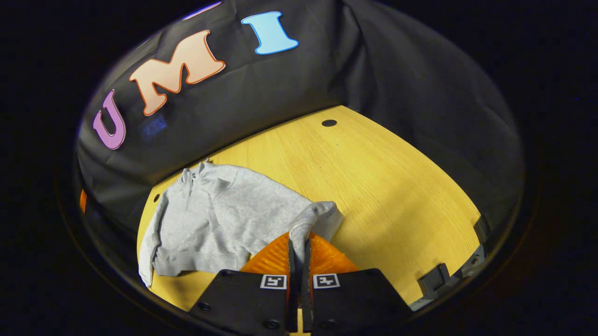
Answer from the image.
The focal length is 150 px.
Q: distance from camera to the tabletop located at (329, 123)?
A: 53.9 cm
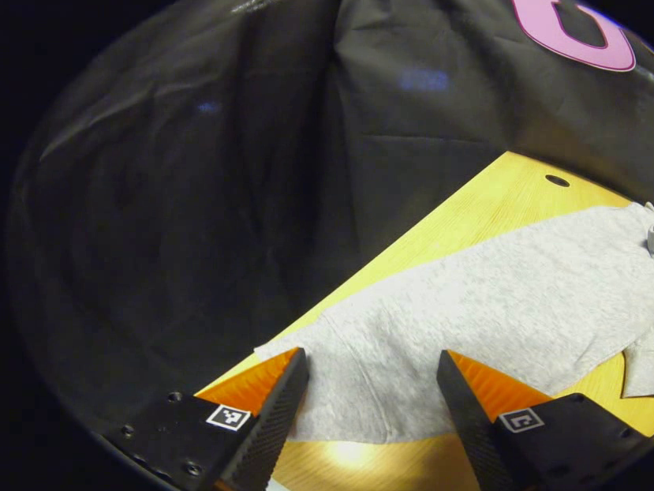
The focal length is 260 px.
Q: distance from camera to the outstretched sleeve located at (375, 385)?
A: 12.6 cm
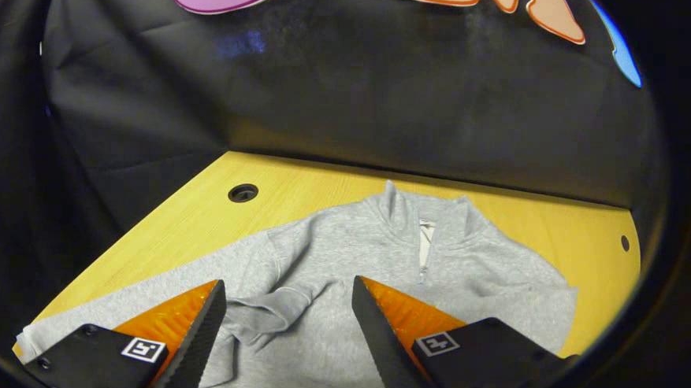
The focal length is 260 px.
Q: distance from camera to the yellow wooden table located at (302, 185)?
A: 43.7 cm
